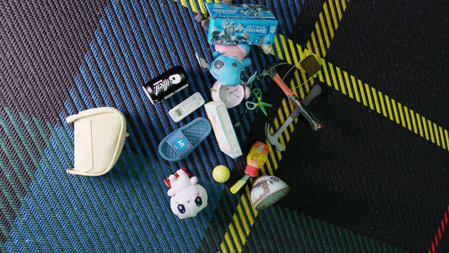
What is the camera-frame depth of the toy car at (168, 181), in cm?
118.2
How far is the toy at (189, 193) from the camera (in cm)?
115.7
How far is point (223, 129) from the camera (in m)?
1.127
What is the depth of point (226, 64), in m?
1.069
